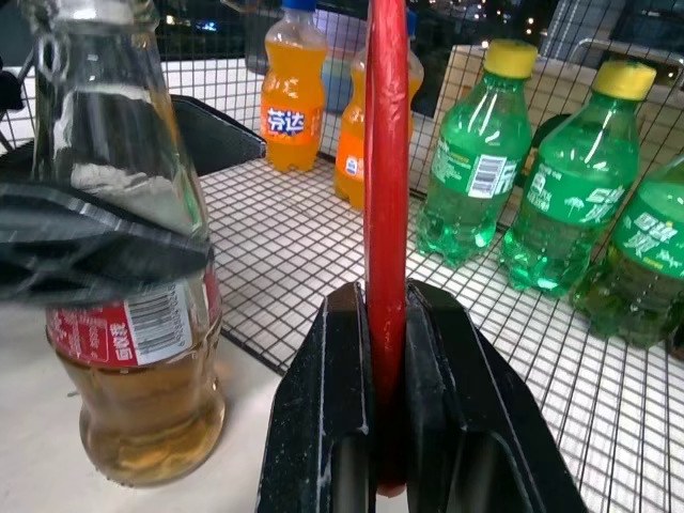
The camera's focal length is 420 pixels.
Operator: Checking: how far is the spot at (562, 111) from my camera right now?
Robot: 33.8 centimeters, roughly.
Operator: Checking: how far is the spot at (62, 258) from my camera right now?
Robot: 9.6 centimeters, roughly.
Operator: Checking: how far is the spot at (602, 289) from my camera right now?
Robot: 28.7 centimeters, roughly.
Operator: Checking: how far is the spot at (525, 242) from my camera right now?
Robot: 31.0 centimeters, roughly.
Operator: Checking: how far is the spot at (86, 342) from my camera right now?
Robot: 13.2 centimeters, roughly.
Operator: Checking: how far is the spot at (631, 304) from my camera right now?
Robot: 27.2 centimeters, roughly.
